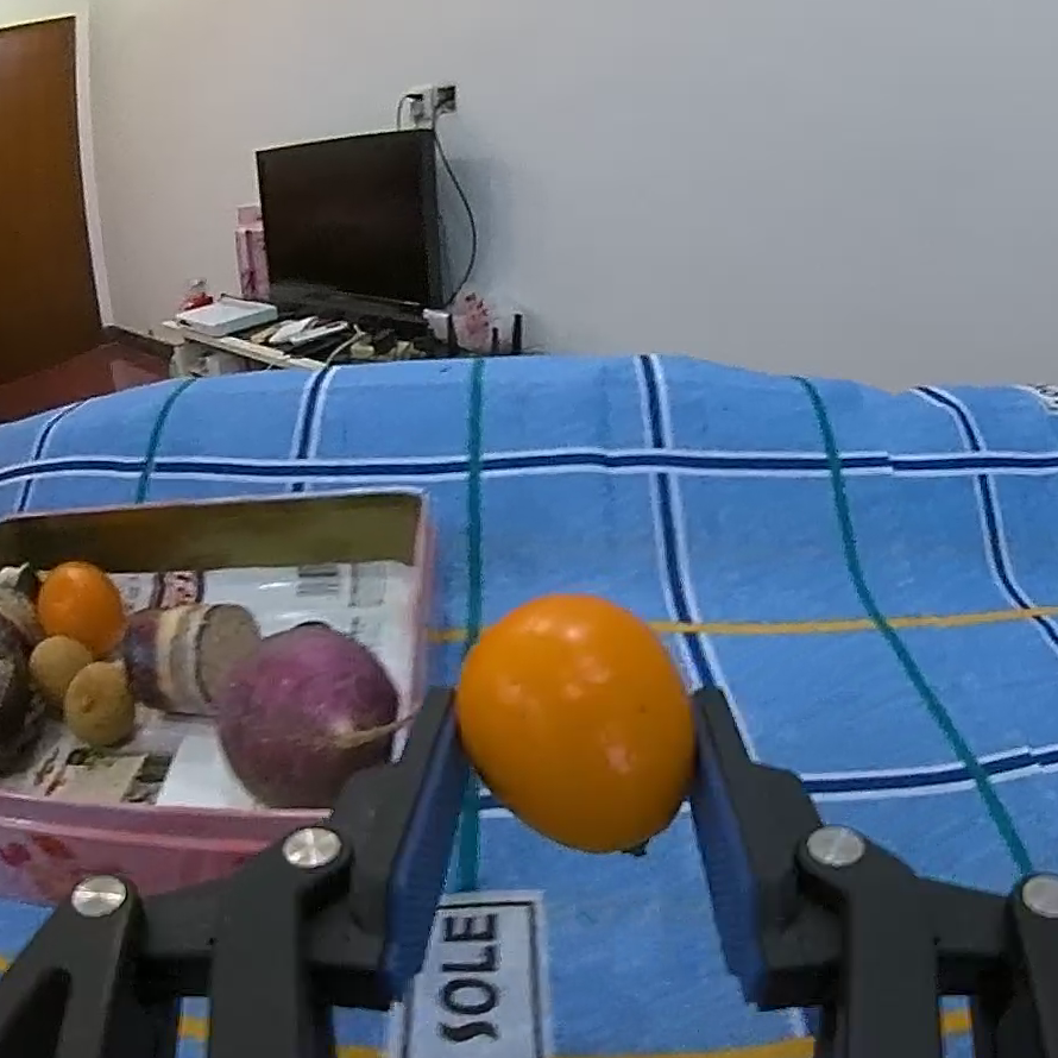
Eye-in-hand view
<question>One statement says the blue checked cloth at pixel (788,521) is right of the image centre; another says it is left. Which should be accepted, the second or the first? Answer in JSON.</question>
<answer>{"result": "the first"}</answer>
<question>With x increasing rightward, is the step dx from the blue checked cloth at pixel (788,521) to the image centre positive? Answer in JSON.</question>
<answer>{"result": "no"}</answer>
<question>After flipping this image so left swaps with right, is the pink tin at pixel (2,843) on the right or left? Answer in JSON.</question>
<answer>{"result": "right"}</answer>
